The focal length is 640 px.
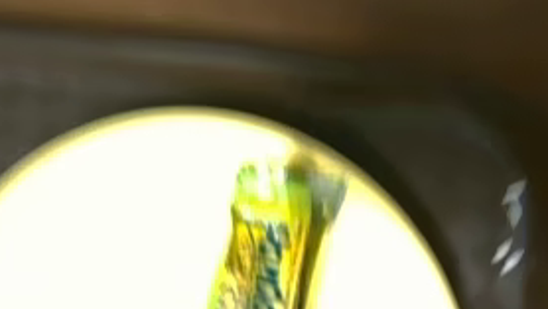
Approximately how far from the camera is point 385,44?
0.813 ft

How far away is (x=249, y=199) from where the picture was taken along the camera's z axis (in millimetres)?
223

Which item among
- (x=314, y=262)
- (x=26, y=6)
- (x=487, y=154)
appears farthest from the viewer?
(x=26, y=6)

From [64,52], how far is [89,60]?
1.1cm

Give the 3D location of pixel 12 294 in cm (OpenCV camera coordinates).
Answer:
(-9.4, 5.0, 22.2)

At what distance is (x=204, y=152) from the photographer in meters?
0.23

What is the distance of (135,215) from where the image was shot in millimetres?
231

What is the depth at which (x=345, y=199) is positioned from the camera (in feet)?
0.71

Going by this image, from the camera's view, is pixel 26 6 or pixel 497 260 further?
pixel 26 6

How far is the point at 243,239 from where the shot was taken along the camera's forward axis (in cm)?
22.0

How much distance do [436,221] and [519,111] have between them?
0.05 meters

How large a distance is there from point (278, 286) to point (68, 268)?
0.254 feet

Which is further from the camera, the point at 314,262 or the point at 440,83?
the point at 440,83

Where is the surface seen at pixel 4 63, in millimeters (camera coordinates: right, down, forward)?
(-106, -36, 246)

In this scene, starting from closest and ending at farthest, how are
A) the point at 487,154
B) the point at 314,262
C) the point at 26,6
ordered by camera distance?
the point at 314,262 → the point at 487,154 → the point at 26,6

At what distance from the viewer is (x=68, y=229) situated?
0.23 meters

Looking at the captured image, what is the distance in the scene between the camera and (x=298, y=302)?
21.4 centimetres

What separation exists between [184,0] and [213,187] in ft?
0.26

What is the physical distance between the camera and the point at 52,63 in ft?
0.80

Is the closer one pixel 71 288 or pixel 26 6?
pixel 71 288

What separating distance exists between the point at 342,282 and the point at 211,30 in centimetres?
10.9

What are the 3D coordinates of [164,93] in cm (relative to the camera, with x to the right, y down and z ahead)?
(-4.2, -2.3, 24.4)

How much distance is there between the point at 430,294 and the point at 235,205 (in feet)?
0.23
